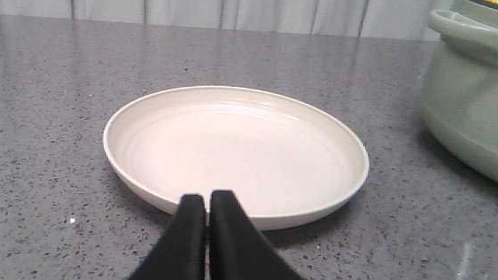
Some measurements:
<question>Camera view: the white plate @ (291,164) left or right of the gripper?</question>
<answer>right</answer>
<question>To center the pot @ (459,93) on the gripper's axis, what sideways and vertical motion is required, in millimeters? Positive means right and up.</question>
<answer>199, -40</answer>
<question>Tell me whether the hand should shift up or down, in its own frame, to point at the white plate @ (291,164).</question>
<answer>down</answer>
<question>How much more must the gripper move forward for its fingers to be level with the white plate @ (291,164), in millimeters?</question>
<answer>201</answer>
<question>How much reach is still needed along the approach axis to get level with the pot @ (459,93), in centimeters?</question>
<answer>21.9</answer>
